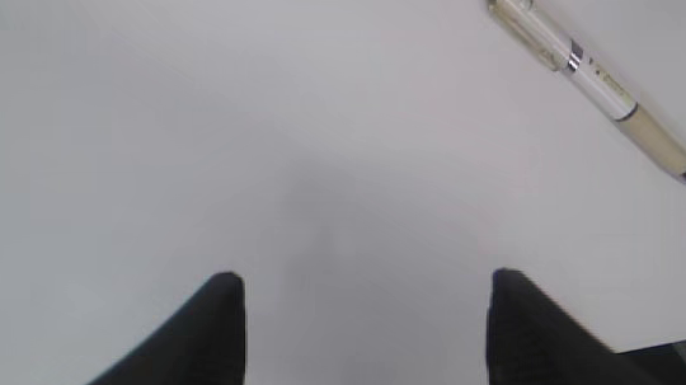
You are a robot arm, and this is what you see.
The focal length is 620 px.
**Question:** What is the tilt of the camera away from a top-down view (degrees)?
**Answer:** 15°

